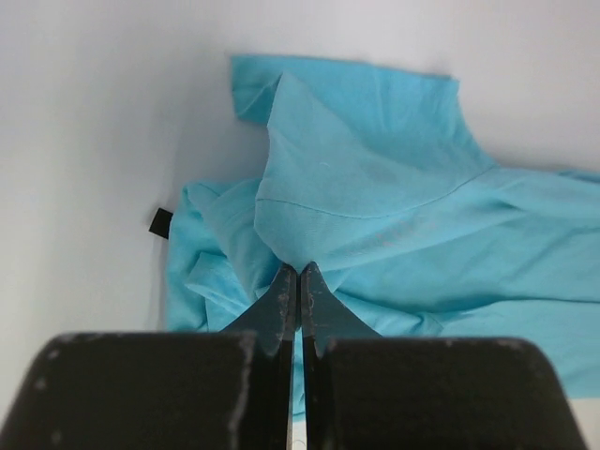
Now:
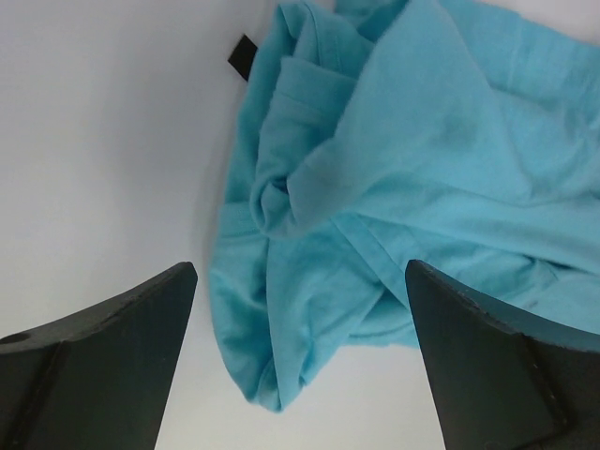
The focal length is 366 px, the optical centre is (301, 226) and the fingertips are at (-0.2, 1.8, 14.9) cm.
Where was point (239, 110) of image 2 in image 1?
[166, 265]
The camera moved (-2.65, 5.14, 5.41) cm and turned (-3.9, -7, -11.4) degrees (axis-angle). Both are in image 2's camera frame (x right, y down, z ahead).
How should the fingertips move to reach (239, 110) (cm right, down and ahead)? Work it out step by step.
Same point in image 1: (166, 265)
Lens distortion: small
Corrected for the turn = (166, 265) rotated by (3.9, 7, 11.4) degrees = (212, 217)
Disparity in y = 217 - 110 = 107 px
Pixels from centre = 217 - 226 = -9 px
Depth = (focal length * move down - pixels from centre * move ahead) / disparity = (366 * 5.14 - (-9) * 5.41) / 107 = (1881.24 - (-48.69)) / 107 = 1929.93 / 107 = 18.0 cm
Right of the camera = (x - centre x) * depth / focal length = (239 - 301) * 18.0 / 366 = -3.0 cm
Down from the camera = (y - centre y) * depth / focal length = (110 - 226) * 18.0 / 366 = -5.7 cm
From the fingertips = (right, down, depth) - fingertips = (-3.0, -5.7, 18.0) - (-0.2, 1.8, 14.9) = (-2.8, -7.5, 3.1) cm
Between the fingers? no
